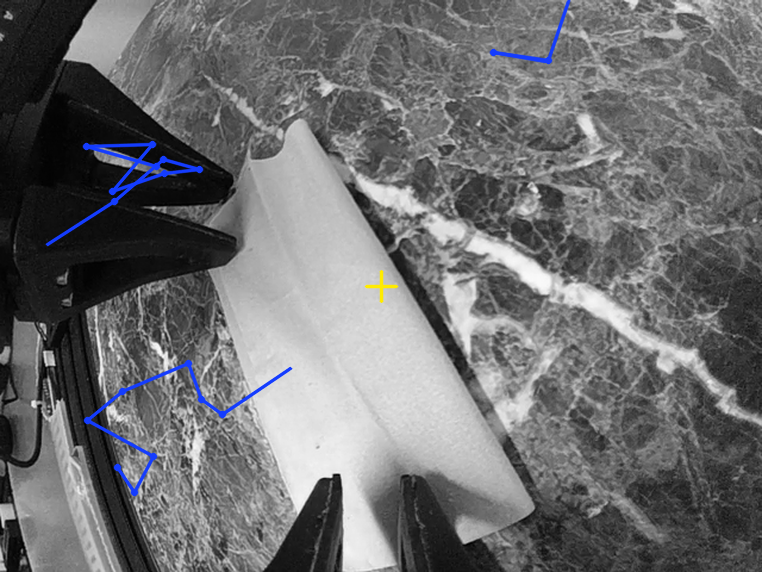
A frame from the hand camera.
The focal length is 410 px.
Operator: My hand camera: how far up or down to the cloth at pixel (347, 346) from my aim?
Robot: Moving 2.4 centimetres up aligns it.
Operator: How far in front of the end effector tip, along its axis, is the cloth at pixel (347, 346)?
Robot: 3.2 centimetres or so.
